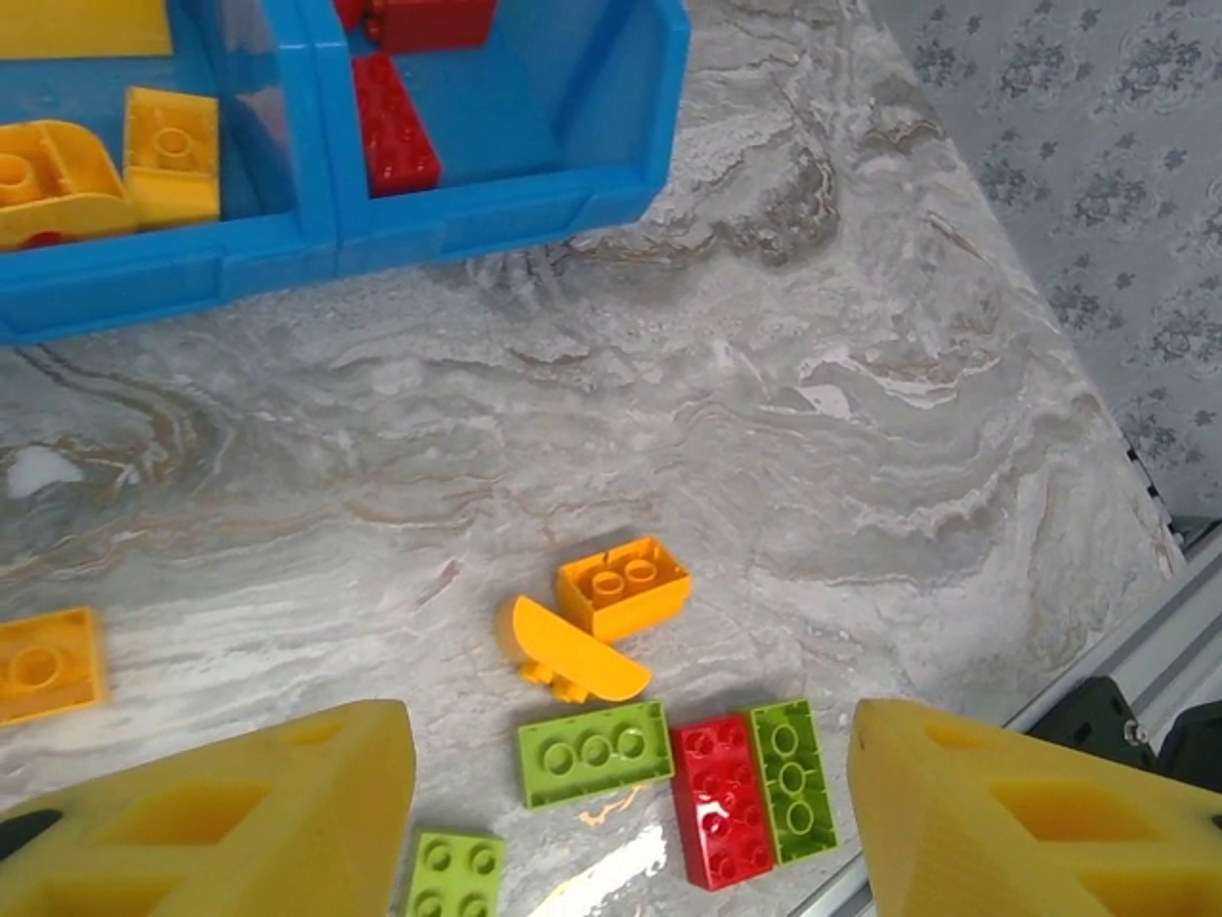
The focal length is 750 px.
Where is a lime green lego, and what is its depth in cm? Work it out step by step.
Location: (455, 877)
Endpoints: (413, 873), (499, 882)
Size in pixels = sqrt((499 - 413)^2 + (882 - 873)^2) = 86 px
Actual size: about 3.0 cm
Distance = focal length * actual size / size in pixels = 750 * 3.0 / 86 = 26.2 cm
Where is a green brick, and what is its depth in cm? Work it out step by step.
Location: (608, 749)
Endpoints: (522, 768), (666, 739)
Size in pixels = sqrt((666 - 522)^2 + (768 - 739)^2) = 147 px
Actual size: about 6.3 cm
Distance = focal length * actual size / size in pixels = 750 * 6.3 / 147 = 32.1 cm
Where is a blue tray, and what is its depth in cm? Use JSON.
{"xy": [548, 123], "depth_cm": 39.7}
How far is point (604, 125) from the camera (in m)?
0.363
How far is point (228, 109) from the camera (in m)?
0.317
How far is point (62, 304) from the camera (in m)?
0.247
